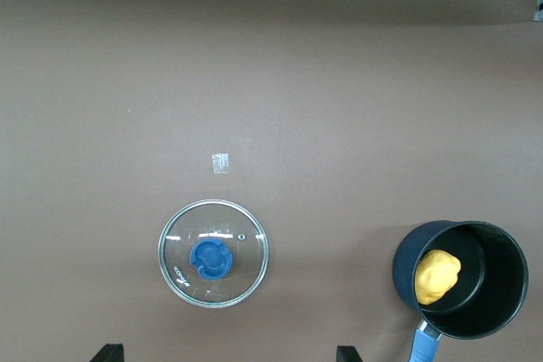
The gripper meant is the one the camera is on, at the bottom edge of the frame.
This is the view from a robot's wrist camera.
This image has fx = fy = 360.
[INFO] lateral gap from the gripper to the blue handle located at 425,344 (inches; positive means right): 10
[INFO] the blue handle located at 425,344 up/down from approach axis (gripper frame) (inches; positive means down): 6
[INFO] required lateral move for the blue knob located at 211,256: left
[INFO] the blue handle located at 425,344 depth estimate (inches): 20
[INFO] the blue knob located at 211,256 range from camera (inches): 21
